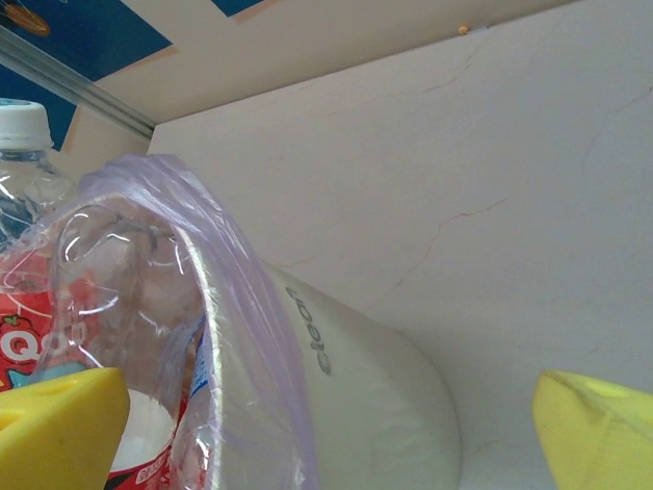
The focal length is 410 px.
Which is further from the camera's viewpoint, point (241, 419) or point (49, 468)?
point (241, 419)

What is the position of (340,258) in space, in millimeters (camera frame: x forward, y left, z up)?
(483, -17, -16)

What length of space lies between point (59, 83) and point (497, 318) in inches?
33.01

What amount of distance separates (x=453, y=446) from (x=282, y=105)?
51.6cm

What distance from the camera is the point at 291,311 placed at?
0.190m

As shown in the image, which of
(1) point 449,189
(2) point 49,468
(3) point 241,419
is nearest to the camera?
(2) point 49,468

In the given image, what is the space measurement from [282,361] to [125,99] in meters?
0.841

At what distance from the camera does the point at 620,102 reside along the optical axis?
365mm

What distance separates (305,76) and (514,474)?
22.90 inches

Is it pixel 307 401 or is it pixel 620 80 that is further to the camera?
pixel 620 80

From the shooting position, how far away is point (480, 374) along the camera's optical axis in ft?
1.182

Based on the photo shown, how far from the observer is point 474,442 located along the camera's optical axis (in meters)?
0.346

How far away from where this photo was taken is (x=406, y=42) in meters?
0.539

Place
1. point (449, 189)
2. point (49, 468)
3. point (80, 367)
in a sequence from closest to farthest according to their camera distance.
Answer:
point (49, 468), point (80, 367), point (449, 189)

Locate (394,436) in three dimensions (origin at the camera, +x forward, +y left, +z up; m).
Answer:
(0.232, -0.039, -0.109)

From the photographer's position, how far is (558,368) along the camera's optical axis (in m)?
0.329

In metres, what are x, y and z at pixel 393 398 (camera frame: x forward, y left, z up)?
(0.246, -0.040, -0.093)

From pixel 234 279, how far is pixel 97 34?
2.253 feet

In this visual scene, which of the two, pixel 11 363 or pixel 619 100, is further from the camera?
pixel 619 100

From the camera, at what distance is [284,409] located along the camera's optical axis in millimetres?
139

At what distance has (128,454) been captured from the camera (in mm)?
187

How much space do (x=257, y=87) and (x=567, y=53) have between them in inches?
18.41

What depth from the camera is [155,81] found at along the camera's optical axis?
734 millimetres
